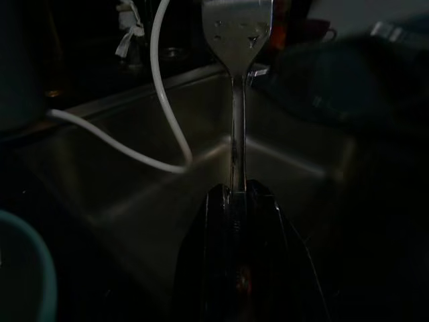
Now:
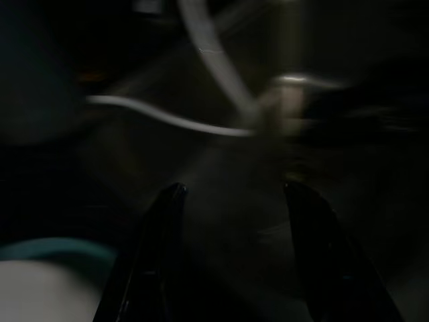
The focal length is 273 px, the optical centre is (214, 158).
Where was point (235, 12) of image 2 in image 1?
[196, 75]
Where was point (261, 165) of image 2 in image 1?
[195, 206]
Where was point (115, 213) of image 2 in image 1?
[43, 199]
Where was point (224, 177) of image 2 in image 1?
[159, 211]
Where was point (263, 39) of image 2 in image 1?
[217, 102]
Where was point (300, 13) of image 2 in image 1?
[249, 89]
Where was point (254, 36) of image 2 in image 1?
[209, 98]
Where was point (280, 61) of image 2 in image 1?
[229, 123]
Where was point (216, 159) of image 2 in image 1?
[155, 194]
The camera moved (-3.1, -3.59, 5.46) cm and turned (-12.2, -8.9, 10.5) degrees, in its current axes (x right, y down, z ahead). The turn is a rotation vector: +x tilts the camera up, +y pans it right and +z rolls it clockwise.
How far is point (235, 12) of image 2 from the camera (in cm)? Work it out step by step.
In image 1: (196, 75)
Lens distortion: small
Corrected for the turn = (196, 75) rotated by (12.2, 8.9, -10.5) degrees = (217, 8)
Shift in x = 217 − 235 = -18 px
Pixels from centre = 217 − 214 = 3 px
Depth = (focal length × move right − pixels from centre × move ahead) / shift = (273 × (-3.1) − 3 × 5.46) / (-18) = (-846.3 − 16.38) / (-18) = -862.68 / (-18) = 47.9 cm
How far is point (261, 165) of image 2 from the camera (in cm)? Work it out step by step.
In image 1: (195, 206)
Lens distortion: small
Corrected for the turn = (195, 206) rotated by (12.2, 8.9, -10.5) degrees = (241, 146)
Shift in x = 241 − 261 = -20 px
Pixels from centre = 241 − 214 = 27 px
Depth = (focal length × move right − pixels from centre × move ahead) / shift = (273 × (-3.1) − 27 × 5.46) / (-20) = (-846.3 − 147.42) / (-20) = -993.72 / (-20) = 49.7 cm
